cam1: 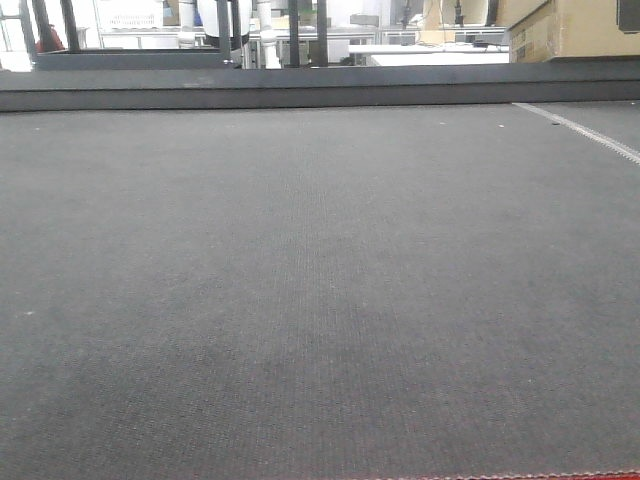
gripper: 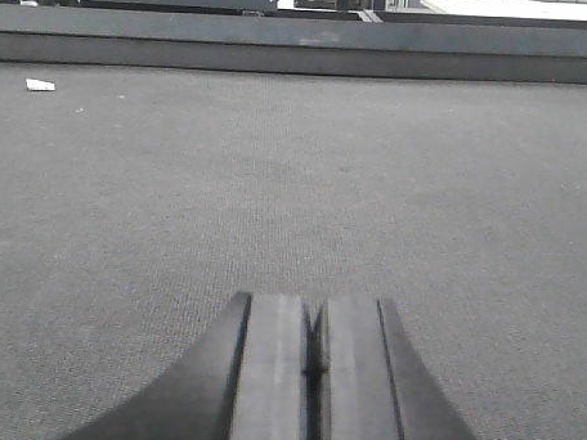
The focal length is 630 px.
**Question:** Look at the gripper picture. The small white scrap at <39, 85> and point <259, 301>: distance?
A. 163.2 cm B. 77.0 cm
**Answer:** B.

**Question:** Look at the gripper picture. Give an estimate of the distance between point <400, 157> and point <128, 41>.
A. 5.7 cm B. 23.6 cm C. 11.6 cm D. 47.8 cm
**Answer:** D.

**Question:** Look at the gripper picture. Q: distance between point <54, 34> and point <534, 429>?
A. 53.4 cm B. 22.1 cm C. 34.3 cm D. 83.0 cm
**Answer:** D.

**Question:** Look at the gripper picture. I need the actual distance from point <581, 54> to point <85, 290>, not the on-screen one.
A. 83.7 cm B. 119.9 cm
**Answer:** A.

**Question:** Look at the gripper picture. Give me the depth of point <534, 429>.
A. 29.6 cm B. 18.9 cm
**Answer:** A.

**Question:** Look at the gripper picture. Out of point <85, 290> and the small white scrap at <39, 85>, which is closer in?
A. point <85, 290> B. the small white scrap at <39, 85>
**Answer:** A.

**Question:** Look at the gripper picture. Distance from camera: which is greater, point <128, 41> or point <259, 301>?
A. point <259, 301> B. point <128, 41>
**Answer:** B.

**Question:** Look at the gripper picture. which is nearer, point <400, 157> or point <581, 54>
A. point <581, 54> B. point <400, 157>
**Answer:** B.

